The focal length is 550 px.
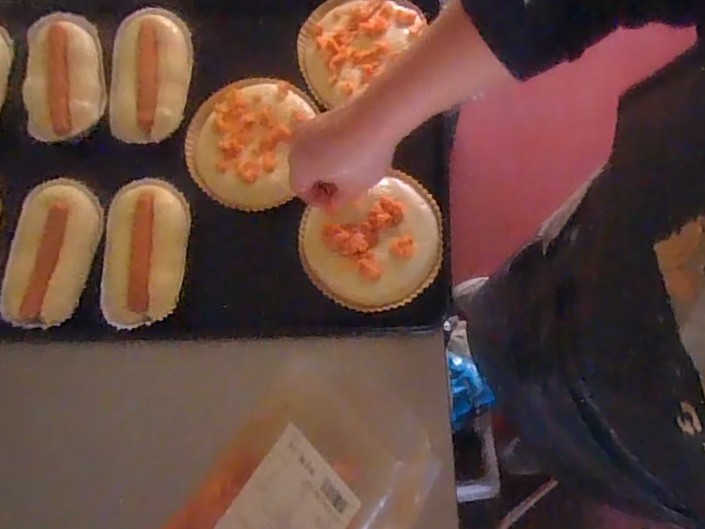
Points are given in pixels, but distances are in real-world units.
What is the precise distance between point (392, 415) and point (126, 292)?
30.3cm

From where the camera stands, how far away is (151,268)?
0.610 m

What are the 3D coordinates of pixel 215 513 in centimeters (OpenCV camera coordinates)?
(-12.8, 23.6, 55.1)

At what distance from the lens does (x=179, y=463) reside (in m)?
0.599

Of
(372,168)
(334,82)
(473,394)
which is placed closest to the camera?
(372,168)

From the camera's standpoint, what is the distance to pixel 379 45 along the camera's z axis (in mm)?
614

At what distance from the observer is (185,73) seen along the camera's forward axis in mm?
643

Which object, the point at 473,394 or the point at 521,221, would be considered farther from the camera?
the point at 521,221

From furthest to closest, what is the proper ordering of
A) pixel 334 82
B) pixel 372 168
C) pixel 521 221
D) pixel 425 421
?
pixel 521 221
pixel 334 82
pixel 425 421
pixel 372 168

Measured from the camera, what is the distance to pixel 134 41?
2.134 ft

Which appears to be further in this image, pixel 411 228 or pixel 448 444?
pixel 411 228

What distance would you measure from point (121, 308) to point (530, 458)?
1.057 m

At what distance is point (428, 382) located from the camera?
56.1 cm

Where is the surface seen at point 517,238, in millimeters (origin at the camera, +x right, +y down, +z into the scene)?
(443, -71, 1438)

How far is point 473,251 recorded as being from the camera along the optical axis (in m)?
1.444

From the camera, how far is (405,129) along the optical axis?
1.539 ft

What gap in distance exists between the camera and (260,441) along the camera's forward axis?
57.3cm

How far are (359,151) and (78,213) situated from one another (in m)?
0.335

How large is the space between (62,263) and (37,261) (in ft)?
0.072

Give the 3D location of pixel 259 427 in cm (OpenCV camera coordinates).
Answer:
(-9.2, 16.4, 57.9)

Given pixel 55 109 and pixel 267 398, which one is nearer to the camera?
pixel 267 398

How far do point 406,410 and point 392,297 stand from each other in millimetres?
114

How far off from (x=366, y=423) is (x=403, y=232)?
0.196 meters
